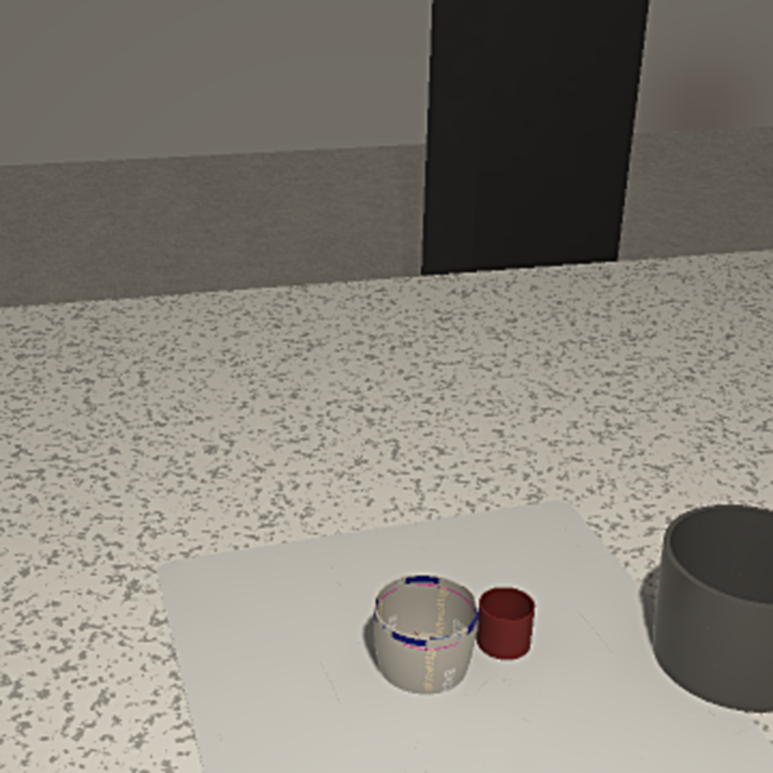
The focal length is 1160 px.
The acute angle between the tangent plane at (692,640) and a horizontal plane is 88 deg.
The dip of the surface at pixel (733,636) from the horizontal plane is 89 deg.
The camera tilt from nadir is 63 deg.
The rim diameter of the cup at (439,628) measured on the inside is 64 mm.
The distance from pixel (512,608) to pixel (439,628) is 51 mm.
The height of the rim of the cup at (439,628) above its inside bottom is 44 mm.
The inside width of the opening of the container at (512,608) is 34 mm.
